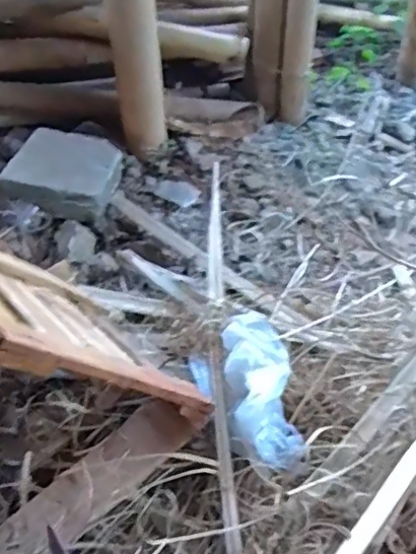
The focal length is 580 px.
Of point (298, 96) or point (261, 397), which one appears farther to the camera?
point (298, 96)

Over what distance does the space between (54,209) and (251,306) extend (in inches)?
17.40

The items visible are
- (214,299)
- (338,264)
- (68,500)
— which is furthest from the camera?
(338,264)

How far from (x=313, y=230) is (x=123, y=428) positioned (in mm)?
592

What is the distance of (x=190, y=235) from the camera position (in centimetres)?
119.1

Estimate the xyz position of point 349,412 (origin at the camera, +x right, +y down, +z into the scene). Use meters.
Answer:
(0.192, 0.184, 0.782)

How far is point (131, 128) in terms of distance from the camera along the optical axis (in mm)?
1326

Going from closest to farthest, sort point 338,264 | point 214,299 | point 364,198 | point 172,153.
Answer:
point 214,299 → point 338,264 → point 364,198 → point 172,153

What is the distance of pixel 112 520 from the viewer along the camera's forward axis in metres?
0.71

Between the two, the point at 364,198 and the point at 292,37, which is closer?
the point at 364,198

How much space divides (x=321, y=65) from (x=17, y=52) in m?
0.85

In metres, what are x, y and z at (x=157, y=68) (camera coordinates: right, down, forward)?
(-0.111, -0.463, 1.283)

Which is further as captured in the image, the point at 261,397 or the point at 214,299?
the point at 214,299

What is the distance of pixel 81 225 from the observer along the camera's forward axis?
1.12 meters

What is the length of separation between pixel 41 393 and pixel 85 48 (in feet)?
2.84

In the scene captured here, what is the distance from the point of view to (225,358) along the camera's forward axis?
83.5 cm

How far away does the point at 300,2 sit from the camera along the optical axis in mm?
1335

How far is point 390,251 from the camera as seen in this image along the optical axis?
114.1 cm

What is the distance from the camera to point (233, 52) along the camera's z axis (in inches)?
53.09

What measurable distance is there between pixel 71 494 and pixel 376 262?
0.71 meters

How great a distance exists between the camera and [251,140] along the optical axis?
1.42 metres

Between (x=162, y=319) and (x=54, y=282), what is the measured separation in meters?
0.19

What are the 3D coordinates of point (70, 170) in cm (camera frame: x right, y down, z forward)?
(-27.9, -21.5, 118.2)
